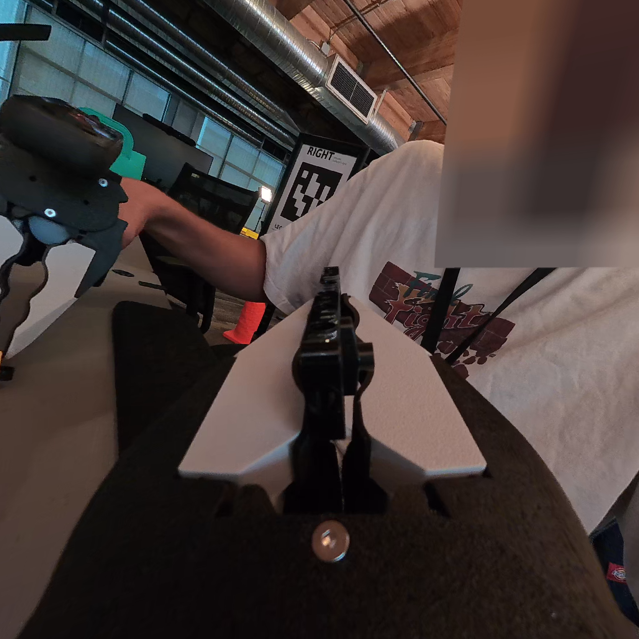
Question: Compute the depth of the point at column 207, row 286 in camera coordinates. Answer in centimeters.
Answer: Roughly 121.6 centimeters.

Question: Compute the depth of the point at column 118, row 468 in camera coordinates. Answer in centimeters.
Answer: Roughly 6.6 centimeters.

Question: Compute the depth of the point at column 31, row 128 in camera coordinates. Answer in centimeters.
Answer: Roughly 16.8 centimeters.

